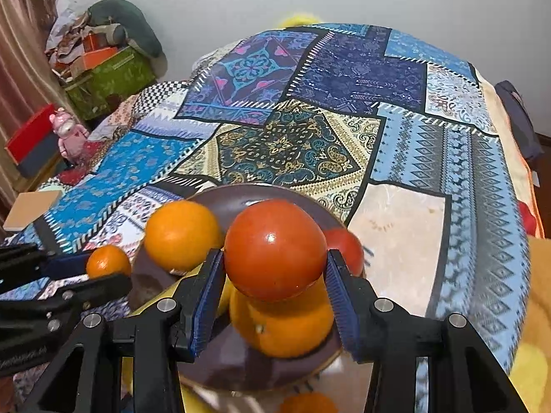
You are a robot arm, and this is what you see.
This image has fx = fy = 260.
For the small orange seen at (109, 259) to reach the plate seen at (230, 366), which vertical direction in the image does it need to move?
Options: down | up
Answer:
down
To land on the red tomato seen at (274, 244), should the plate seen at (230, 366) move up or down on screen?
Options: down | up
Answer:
up
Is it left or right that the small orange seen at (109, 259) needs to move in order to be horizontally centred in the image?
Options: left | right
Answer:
right
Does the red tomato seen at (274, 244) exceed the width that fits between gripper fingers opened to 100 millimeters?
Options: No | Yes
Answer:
No
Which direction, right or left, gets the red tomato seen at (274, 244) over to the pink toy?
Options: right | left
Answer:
left
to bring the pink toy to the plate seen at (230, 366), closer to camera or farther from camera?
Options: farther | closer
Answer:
closer
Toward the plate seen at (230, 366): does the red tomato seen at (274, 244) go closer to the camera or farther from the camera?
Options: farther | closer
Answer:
farther
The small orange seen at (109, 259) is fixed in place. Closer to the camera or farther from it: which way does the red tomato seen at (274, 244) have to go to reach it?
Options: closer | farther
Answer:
farther
